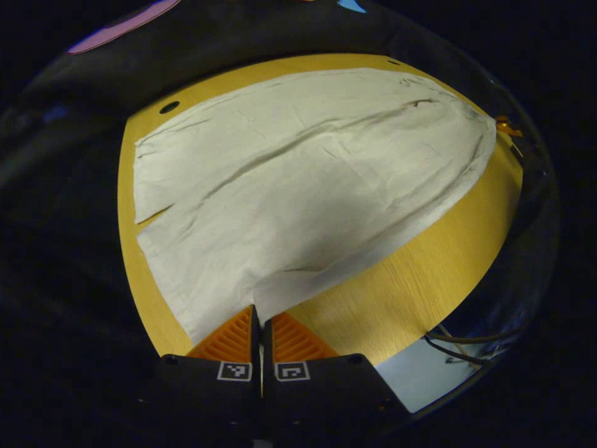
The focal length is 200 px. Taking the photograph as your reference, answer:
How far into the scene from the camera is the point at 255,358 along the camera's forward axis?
73mm

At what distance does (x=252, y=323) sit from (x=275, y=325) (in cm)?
1.4

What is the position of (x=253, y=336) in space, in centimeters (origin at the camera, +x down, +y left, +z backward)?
(7.2, 2.2, -9.3)

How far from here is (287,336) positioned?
0.313 ft

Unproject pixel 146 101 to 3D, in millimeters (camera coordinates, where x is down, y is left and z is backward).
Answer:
(-387, 381, -316)

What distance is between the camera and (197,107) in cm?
26.7

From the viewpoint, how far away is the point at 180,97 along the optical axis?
0.313 m

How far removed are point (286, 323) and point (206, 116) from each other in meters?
0.343

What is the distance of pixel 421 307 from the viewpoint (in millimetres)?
162

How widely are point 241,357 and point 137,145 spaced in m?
0.401

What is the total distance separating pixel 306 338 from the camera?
0.092 meters

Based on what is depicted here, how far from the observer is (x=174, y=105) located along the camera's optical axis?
30.0 centimetres

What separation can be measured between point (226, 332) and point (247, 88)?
0.405 meters

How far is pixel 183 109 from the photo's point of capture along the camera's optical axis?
11.32 inches

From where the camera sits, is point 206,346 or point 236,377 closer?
point 236,377

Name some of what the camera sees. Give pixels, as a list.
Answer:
- cuffs (146,186)
